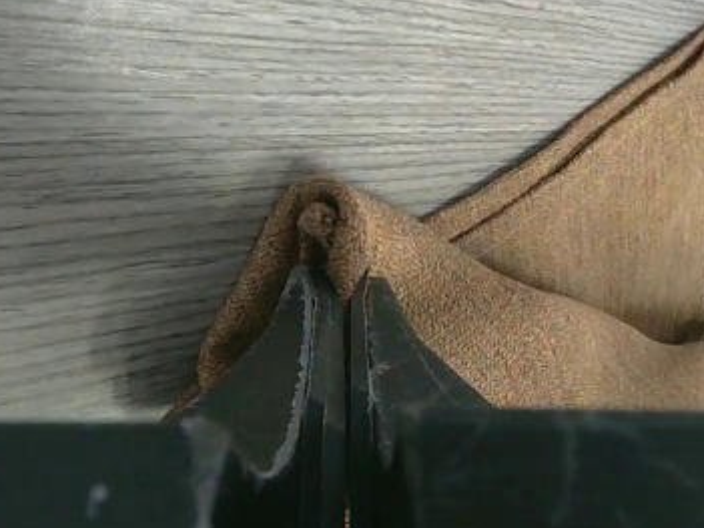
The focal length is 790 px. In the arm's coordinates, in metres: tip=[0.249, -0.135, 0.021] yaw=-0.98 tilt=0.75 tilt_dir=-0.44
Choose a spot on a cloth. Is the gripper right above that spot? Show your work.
Cloth: at (566, 286)
Spot straight below the gripper: (305, 257)
Error right in the picture ≈ 0.086 m
Error up in the picture ≈ -0.044 m
Picture right, in the arm's axes = (cos(yaw), sin(yaw)) = (cos(-0.98), sin(-0.98)) = (0.557, -0.830)
Picture up, in the arm's axes = (-sin(yaw), cos(yaw)) = (0.830, 0.557)
Move = error right × picture right + error up × picture up = 0.086 × (0.557, -0.830) + (-0.044) × (0.830, 0.557) = (0.011, -0.096) m
Goal = tip + move = (0.249, -0.135) + (0.011, -0.096) = (0.260, -0.231) m
Distance to move = √(0.011² + (-0.096)²) = 0.097 m
Lined up (within 0.02 m)? 0.097 ≥ 0.02, so no
